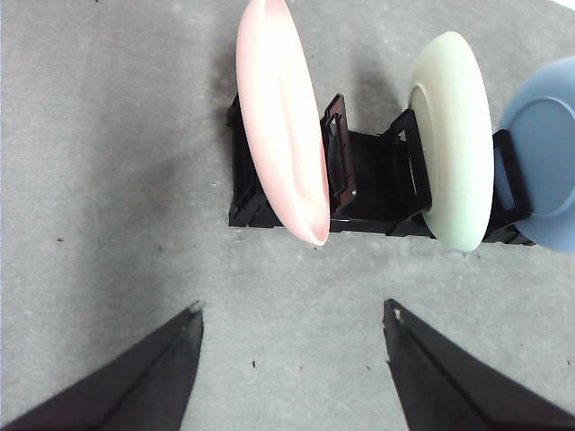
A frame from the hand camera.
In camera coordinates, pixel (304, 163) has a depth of 30.6 cm.
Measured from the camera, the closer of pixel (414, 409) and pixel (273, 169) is pixel (414, 409).
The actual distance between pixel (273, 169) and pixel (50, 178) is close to 20.2 cm.
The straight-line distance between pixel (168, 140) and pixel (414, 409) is 33.6 cm.
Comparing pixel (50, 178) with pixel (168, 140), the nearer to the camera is pixel (50, 178).
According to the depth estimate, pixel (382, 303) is 40.8 cm from the camera.
